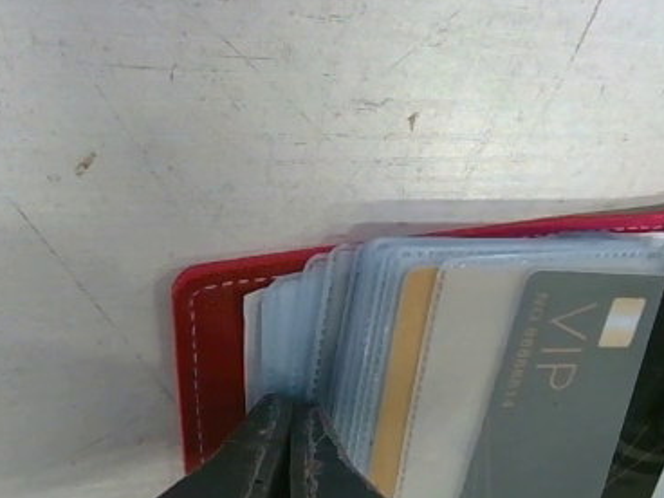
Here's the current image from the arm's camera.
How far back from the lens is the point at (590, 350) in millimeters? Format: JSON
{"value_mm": 159}
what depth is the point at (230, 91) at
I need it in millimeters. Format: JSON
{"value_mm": 123}
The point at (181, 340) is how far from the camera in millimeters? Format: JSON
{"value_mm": 137}
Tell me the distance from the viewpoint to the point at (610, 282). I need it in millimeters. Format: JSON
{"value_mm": 155}
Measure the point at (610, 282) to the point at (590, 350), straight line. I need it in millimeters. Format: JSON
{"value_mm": 15}
